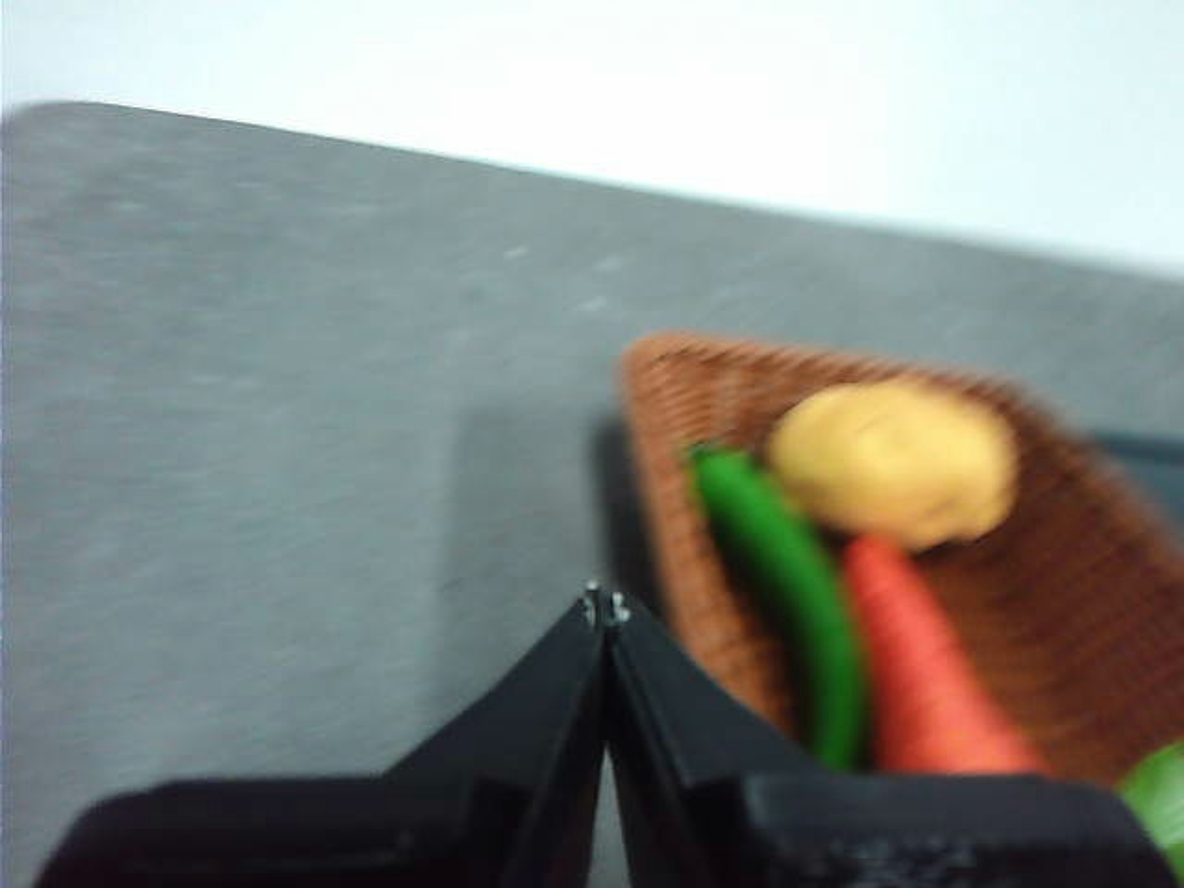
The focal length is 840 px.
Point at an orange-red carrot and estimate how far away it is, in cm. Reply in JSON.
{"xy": [935, 678], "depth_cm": 24.9}
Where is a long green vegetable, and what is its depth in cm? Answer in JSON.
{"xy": [785, 572], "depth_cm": 28.0}
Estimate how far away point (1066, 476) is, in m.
0.34
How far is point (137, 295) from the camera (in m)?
0.42
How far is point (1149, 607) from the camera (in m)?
0.29
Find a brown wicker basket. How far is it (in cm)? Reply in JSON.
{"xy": [1092, 554], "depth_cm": 31.3}
